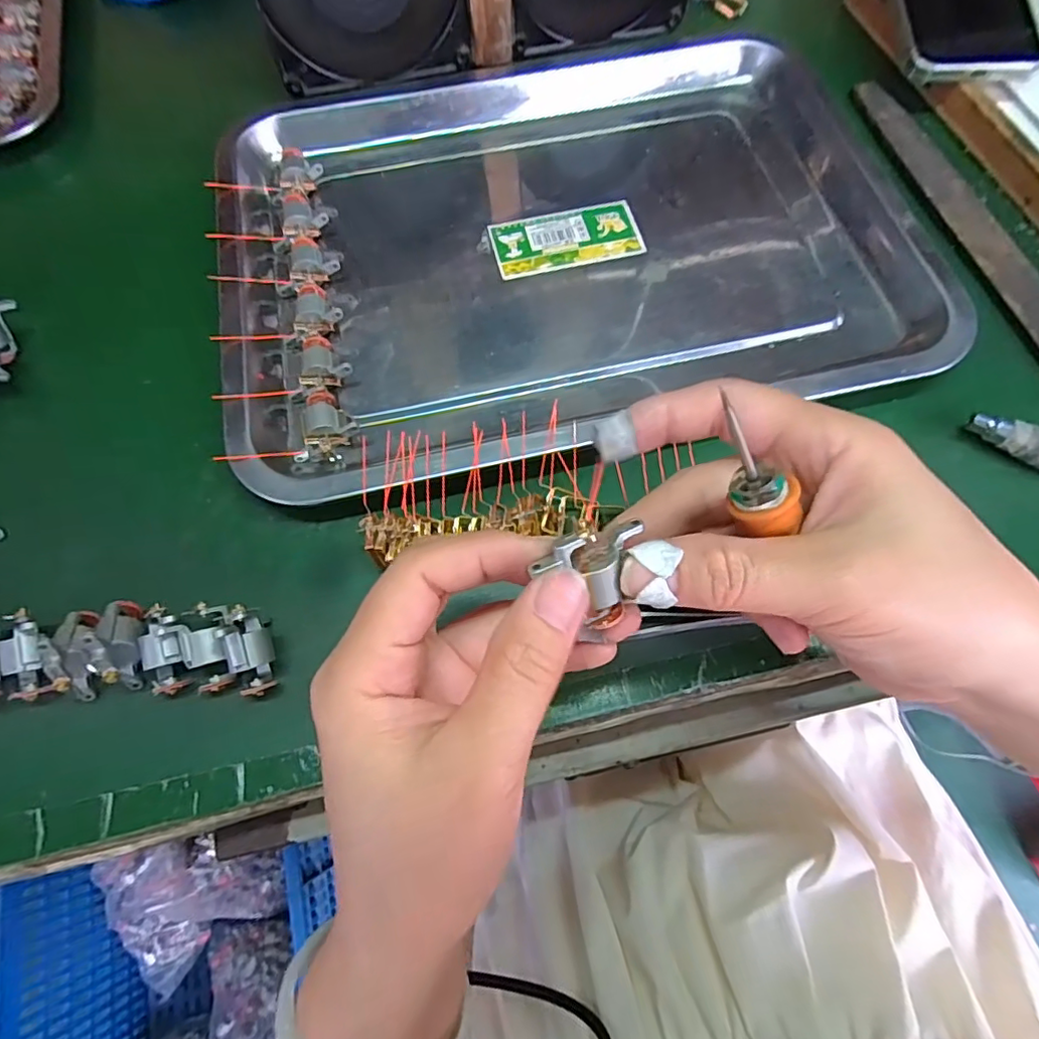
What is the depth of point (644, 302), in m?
0.296
